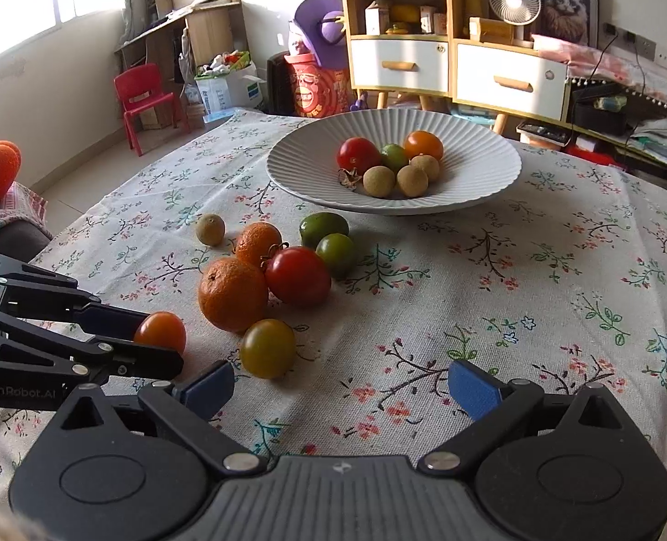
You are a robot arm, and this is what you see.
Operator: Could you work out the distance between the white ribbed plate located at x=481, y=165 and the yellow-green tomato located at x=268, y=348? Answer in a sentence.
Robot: The estimated distance from the yellow-green tomato located at x=268, y=348 to the white ribbed plate located at x=481, y=165 is 216 mm.
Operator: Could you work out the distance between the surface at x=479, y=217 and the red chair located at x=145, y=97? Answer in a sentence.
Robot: The estimated distance from the red chair located at x=145, y=97 to the surface at x=479, y=217 is 2107 mm.
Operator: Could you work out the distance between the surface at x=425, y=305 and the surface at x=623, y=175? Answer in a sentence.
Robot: The estimated distance from the surface at x=623, y=175 to the surface at x=425, y=305 is 314 mm.
